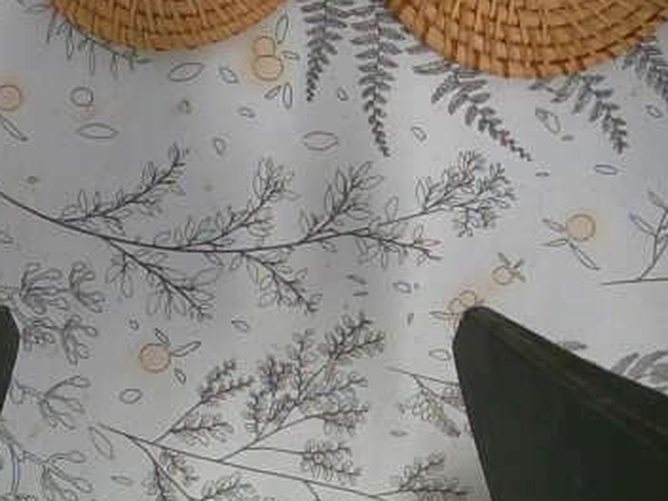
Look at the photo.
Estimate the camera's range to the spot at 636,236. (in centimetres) Its depth is about 23.4 cm.
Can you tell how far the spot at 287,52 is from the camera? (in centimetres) 21.8 cm from the camera.
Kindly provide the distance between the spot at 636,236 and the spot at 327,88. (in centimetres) My estimate is 10.4 cm.
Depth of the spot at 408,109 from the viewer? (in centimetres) Its depth is about 22.4 cm.
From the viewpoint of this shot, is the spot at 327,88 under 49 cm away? Yes.
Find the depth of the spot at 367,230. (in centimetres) It's roughly 22.4 cm from the lens.
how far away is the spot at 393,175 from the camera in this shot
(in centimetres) The depth is 22.4 cm.
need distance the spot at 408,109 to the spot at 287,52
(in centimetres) About 4.0 cm.
